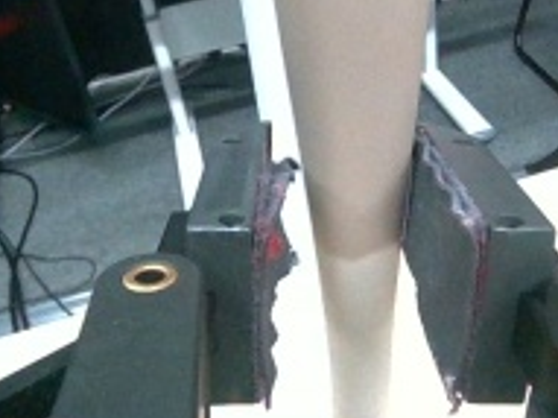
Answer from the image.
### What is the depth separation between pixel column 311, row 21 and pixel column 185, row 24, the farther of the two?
approximately 1.469 meters

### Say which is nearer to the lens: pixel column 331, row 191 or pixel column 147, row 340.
pixel column 147, row 340

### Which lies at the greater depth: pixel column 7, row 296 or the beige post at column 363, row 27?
pixel column 7, row 296

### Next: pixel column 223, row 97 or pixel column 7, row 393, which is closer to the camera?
pixel column 7, row 393

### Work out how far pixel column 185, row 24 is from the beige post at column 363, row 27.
approximately 1.551 meters

